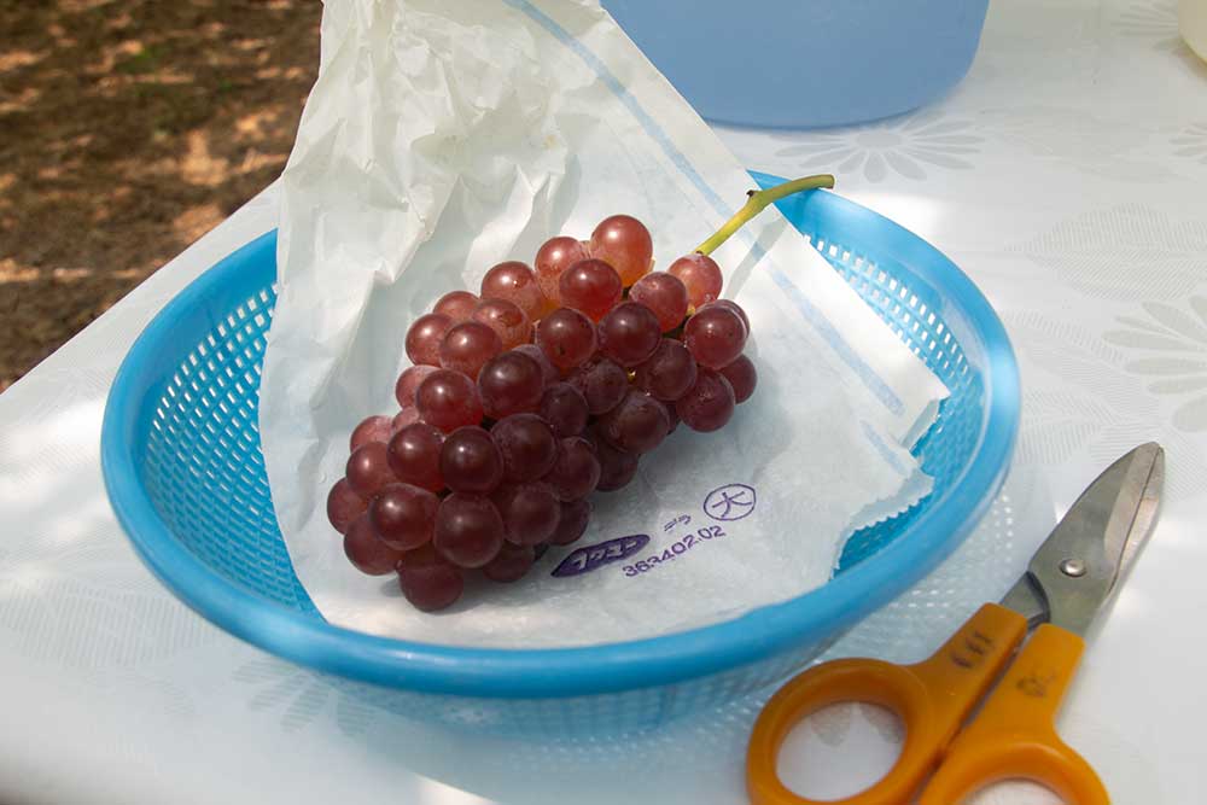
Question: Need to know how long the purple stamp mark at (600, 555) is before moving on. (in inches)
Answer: About 1.3 in.

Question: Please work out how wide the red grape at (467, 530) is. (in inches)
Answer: Close to 0.9 in.

